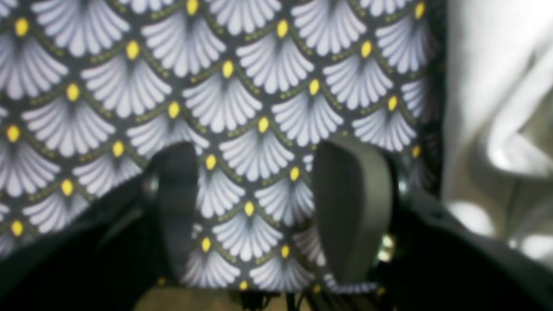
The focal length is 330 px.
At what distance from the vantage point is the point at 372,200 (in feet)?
0.266

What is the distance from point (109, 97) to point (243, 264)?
0.094m

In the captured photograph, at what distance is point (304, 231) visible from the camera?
0.162 metres

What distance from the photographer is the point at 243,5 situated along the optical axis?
137mm

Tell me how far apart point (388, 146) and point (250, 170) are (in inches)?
2.65

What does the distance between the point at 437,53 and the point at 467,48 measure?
0.013 m

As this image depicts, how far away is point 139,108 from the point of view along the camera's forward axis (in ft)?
0.444

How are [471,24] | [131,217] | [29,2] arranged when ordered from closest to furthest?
1. [131,217]
2. [29,2]
3. [471,24]

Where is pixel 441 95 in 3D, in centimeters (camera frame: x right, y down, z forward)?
(7.8, -2.8, 16.3)

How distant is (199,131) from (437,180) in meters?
0.120

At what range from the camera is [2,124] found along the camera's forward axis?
0.126 metres

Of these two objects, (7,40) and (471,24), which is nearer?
(7,40)

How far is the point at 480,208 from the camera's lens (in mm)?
159

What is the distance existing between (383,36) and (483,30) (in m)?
0.040

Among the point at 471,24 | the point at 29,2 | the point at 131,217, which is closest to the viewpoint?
the point at 131,217

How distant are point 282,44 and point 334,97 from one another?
3.2 cm

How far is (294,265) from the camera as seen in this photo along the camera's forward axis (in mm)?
164

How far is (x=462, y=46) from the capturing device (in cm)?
15.0

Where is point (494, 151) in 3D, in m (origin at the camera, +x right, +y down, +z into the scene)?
(0.093, -0.002, 0.145)

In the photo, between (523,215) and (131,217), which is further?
(523,215)

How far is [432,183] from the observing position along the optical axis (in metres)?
0.171

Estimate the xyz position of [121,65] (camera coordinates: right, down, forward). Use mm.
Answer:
(-60, -35, 131)

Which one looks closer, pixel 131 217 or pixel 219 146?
pixel 131 217
